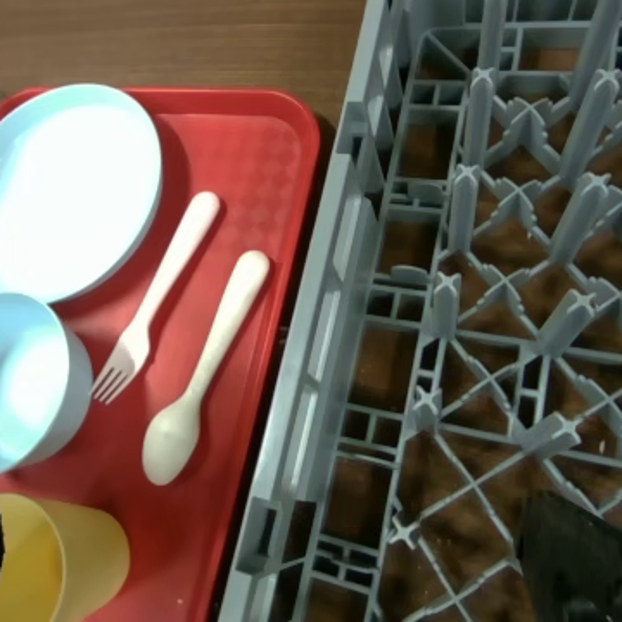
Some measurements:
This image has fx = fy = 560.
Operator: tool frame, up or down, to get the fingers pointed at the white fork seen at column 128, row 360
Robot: Down.
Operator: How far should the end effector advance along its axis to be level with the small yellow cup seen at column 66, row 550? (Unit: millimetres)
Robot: Approximately 120 millimetres.
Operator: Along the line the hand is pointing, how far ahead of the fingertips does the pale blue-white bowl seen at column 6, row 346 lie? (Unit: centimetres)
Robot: Approximately 27 centimetres.
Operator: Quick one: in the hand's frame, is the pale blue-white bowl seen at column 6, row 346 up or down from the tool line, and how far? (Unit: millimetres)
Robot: 116 millimetres down.
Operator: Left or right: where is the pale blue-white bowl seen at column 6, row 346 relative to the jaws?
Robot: Left.
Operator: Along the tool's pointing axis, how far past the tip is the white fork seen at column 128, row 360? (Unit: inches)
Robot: Approximately 10 inches.
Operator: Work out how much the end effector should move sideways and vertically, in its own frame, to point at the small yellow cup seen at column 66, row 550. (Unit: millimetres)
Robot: 91 millimetres left and 141 millimetres down.
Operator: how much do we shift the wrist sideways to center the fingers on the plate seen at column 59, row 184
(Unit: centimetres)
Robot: 16 centimetres left.
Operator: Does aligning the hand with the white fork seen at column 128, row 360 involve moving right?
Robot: No.
